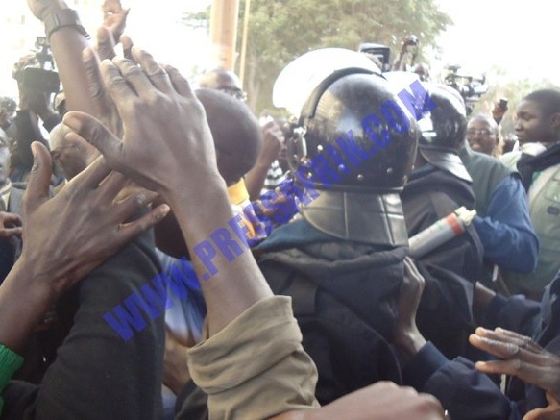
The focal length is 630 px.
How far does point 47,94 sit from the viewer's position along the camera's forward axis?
13.0 ft

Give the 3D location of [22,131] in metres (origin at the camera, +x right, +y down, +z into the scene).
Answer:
(-1.61, -0.49, 3.90)

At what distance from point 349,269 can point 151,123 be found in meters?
1.04

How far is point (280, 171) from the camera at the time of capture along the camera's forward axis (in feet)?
19.7

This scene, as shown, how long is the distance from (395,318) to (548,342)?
1.96 ft

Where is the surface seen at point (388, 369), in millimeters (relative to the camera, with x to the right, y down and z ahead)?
(340, 499, 1973)

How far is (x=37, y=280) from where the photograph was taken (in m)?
1.30

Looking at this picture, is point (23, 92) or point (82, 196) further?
point (23, 92)

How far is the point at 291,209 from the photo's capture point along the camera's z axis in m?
3.24

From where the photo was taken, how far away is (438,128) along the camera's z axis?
11.2 ft

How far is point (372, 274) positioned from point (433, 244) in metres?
0.78

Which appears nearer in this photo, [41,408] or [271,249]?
[41,408]

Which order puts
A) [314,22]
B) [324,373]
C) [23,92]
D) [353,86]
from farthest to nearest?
[314,22]
[23,92]
[353,86]
[324,373]

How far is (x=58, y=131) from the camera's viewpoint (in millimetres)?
2639

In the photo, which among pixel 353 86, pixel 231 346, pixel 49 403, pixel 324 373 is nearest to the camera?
pixel 231 346

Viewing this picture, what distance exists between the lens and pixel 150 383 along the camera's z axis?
137cm

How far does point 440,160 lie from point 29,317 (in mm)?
2422

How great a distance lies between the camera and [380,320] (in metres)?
1.97

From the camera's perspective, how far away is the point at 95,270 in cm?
134

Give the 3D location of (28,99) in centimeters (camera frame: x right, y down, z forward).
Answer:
(-157, -69, 390)

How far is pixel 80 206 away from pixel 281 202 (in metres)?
2.02

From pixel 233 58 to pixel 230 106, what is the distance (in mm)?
8803

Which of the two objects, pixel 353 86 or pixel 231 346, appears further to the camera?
pixel 353 86
